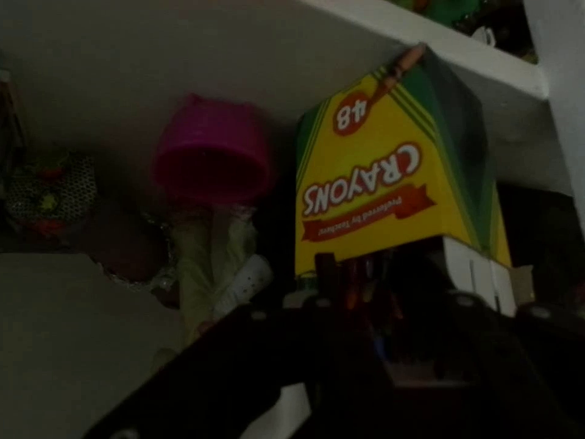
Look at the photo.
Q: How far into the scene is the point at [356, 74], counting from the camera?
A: about 19.8 centimetres
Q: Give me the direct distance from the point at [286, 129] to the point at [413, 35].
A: about 7.8 centimetres
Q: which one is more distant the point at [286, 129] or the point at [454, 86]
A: the point at [286, 129]
